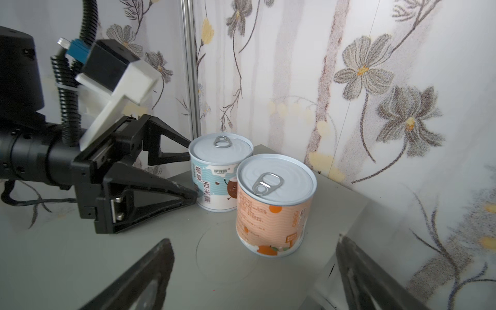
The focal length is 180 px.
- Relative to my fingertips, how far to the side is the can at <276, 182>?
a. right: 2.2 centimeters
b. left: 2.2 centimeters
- a.
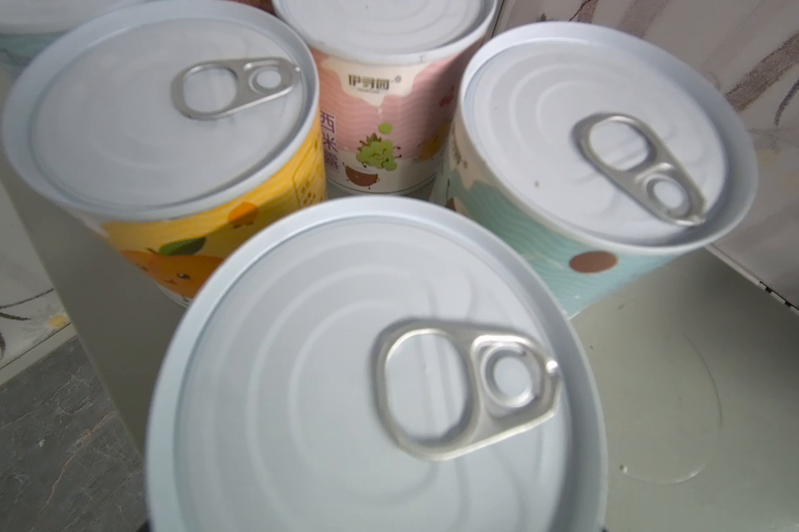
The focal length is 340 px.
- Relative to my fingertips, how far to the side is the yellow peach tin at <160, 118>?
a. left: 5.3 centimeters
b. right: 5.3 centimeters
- a.
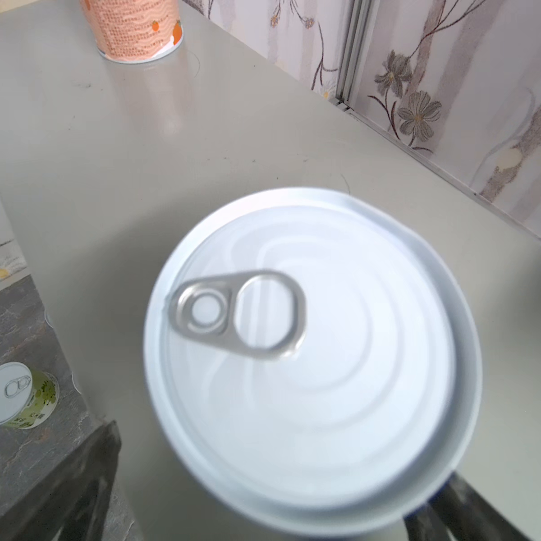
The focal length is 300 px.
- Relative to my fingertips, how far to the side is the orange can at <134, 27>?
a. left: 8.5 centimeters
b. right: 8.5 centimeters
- a.
